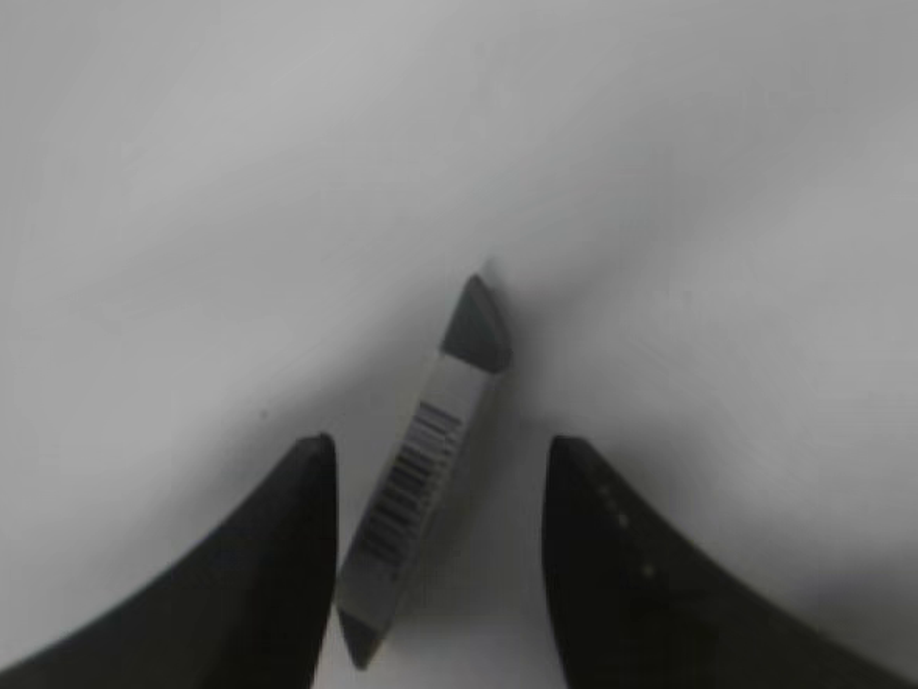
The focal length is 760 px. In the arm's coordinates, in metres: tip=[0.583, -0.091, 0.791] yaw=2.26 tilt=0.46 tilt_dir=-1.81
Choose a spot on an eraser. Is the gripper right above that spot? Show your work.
Eraser: pixel (423, 479)
Spot straight below the gripper: (439, 512)
Error right in the picture ≈ -0.003 m
Error up in the picture ≈ 0.005 m
Picture right, in the arm's axes = (cos(yaw), sin(yaw)) = (cos(2.26), sin(2.26)) = (-0.636, 0.772)
Picture up, in the arm's axes = (-sin(yaw), cos(yaw)) = (-0.772, -0.636)
Move = error right × picture right + error up × picture up = -0.003 × (-0.636, 0.772) + 0.005 × (-0.772, -0.636) = (-0.002, -0.005) m
Target = tip + move = (0.583, -0.091) + (-0.002, -0.005) = (0.581, -0.096) m
Distance to move = √((-0.002)² + (-0.005)²) = 0.005 m
Lined up (within 0.02 m)? 0.005 < 0.02, so yes
